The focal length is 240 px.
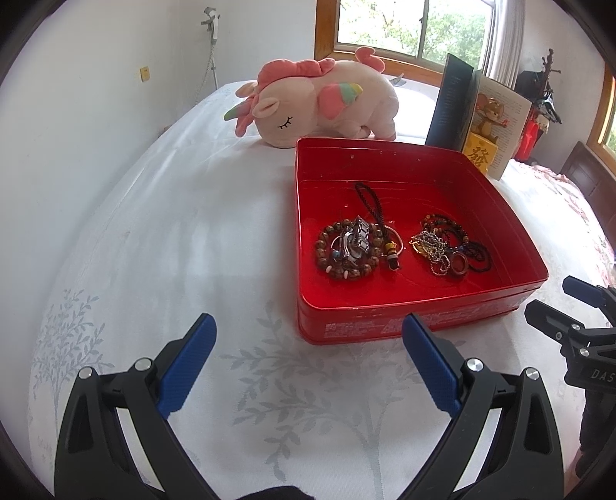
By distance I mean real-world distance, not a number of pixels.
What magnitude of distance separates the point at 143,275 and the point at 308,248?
0.633ft

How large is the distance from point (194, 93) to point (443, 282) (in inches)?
72.73

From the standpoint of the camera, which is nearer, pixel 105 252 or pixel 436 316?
pixel 436 316

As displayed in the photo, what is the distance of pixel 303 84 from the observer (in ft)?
0.99

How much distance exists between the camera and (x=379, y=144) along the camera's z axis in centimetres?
28.1

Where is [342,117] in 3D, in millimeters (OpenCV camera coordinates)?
(58, -233, 356)

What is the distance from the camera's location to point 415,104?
698 millimetres

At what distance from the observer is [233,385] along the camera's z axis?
159mm

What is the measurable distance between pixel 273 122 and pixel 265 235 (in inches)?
7.86

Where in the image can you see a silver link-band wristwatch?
(356, 239)

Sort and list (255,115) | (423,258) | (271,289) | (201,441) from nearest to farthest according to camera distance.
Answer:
(201,441) → (271,289) → (423,258) → (255,115)

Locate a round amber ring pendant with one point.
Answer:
(460, 265)

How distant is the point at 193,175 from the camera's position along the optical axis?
0.34 m

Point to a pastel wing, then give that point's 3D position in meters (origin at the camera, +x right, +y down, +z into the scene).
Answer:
(320, 104), at (0.017, -0.231, 0.315)

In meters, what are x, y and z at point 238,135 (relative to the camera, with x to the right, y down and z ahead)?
(-0.117, -0.195, 0.346)

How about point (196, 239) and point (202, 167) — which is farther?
point (202, 167)

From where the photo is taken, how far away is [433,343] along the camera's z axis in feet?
0.25

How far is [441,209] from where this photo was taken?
0.29 m

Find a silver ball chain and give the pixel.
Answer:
(437,250)

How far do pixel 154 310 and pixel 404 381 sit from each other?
0.24 m

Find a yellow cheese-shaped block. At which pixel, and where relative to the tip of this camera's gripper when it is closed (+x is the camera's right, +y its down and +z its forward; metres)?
(479, 152), offset (0.320, -0.223, 0.198)

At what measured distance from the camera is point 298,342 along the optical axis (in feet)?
0.60
